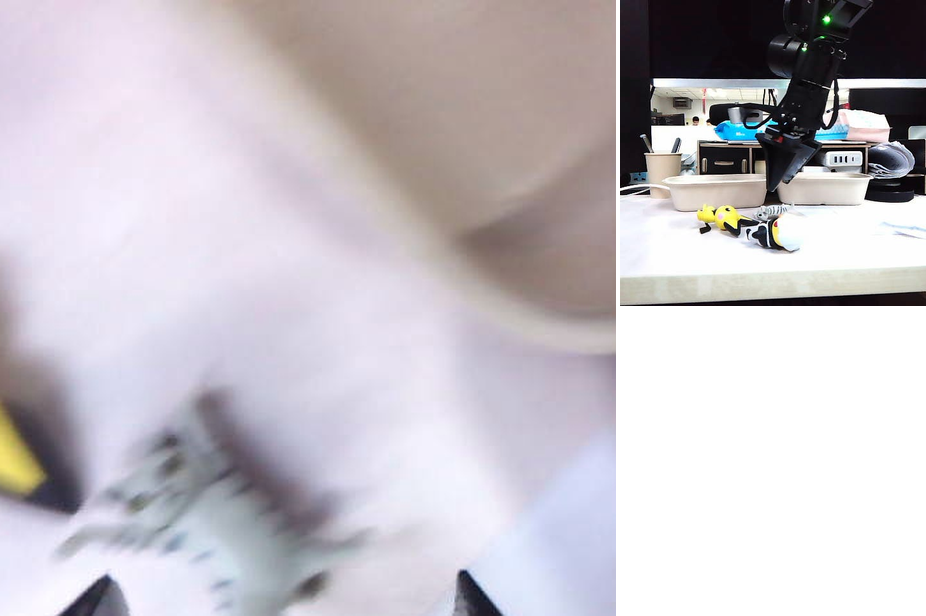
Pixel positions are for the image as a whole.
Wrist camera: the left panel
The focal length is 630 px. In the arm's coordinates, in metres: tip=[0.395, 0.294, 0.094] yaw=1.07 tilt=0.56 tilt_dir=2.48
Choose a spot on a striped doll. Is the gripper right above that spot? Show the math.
Striped doll: at (226, 535)
Where the gripper would land: (294, 485)
Error right in the picture ≈ -0.016 m
Error up in the picture ≈ -0.012 m
Picture right, in the arm's axes = (cos(yaw), sin(yaw)) = (cos(1.07), sin(1.07)) = (0.480, 0.877)
Picture up, in the arm's axes = (-sin(yaw), cos(yaw)) = (-0.877, 0.480)
Move = error right × picture right + error up × picture up = -0.016 × (0.480, 0.877) + (-0.012) × (-0.877, 0.480) = (0.003, -0.020) m
New position = tip + move = (0.395, 0.294) + (0.003, -0.020) = (0.398, 0.274) m
Length of the move = √(0.003² + (-0.020)²) = 0.02022 m
Lined up (within 0.02 m)? 0.02022 ≥ 0.02, so no
